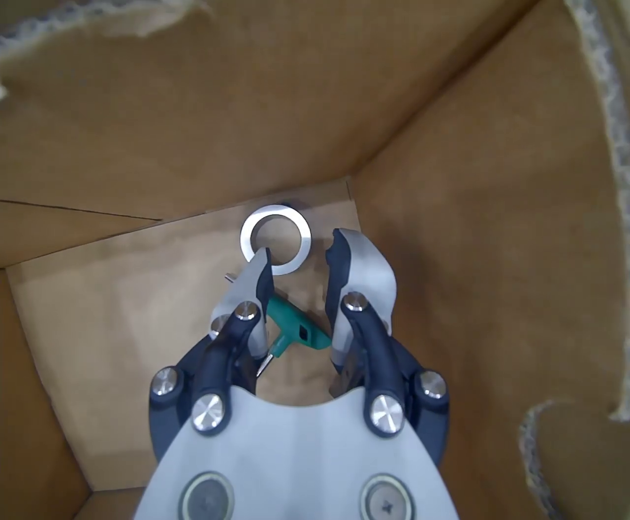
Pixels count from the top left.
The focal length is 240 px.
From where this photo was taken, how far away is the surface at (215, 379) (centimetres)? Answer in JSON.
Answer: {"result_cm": 6.3}
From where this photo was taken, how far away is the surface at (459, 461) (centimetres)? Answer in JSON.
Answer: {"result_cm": 11.3}
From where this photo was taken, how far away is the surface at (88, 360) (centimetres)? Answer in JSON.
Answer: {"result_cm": 18.1}
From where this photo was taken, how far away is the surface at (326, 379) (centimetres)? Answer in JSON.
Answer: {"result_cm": 19.0}
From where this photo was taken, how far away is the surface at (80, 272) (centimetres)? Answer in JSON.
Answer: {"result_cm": 17.7}
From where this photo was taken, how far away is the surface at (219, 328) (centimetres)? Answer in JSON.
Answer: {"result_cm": 8.3}
